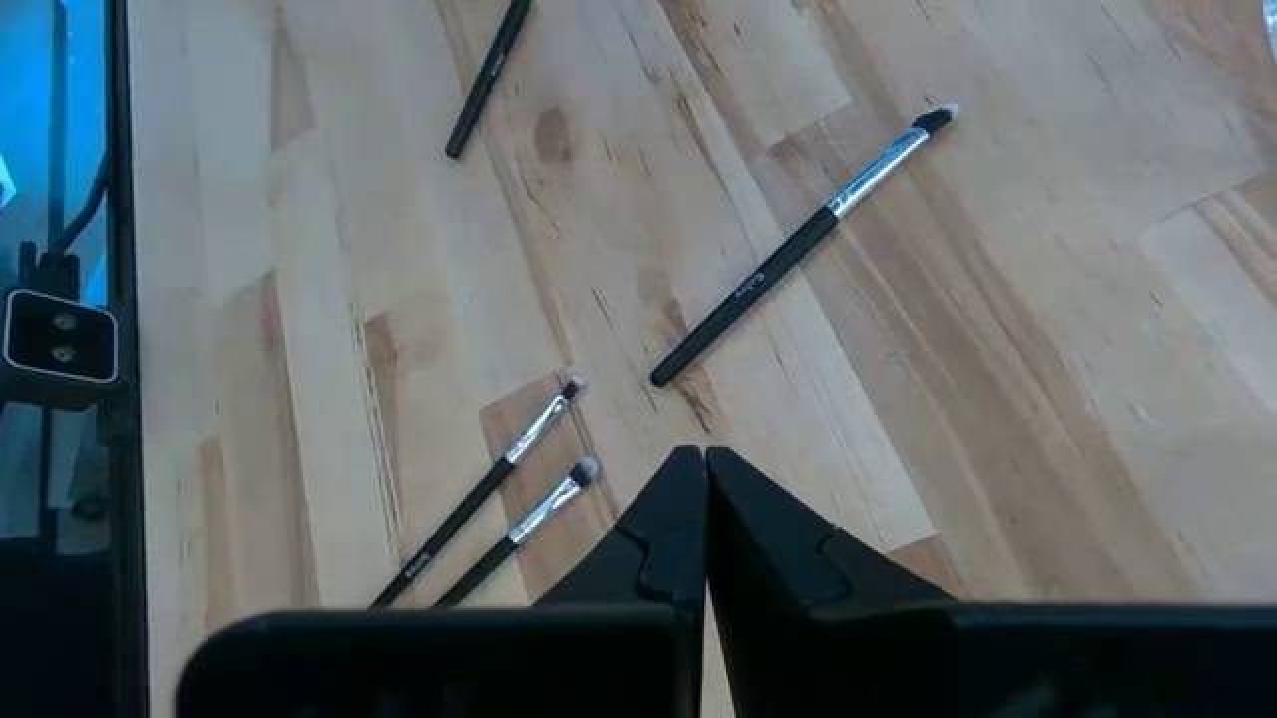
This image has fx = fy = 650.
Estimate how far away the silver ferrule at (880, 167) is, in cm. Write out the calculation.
True size: about 4.1 cm
Opposite edges: (833, 212), (922, 130)
Size in pixels = sqrt((922 - 833)^2 + (212 - 130)^2) = 121 px
Depth = focal length * true size / size in pixels = 650 * 4.1 / 121 = 22.0 cm
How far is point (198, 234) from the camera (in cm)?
34.2
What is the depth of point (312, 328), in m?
0.29
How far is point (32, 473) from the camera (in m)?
0.34
